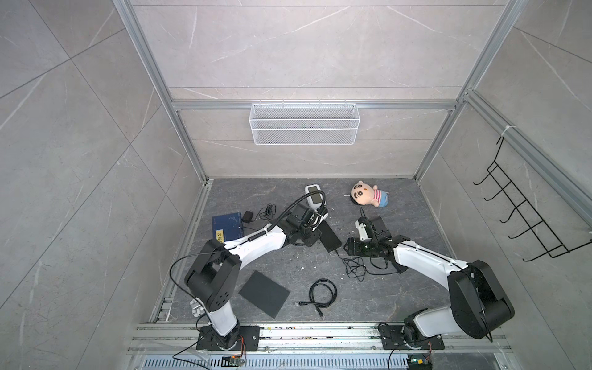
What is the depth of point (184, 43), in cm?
77.9
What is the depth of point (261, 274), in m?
0.891
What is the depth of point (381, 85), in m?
0.891
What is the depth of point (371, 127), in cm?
104.3
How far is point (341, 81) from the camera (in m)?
0.879
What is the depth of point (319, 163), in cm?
120.9
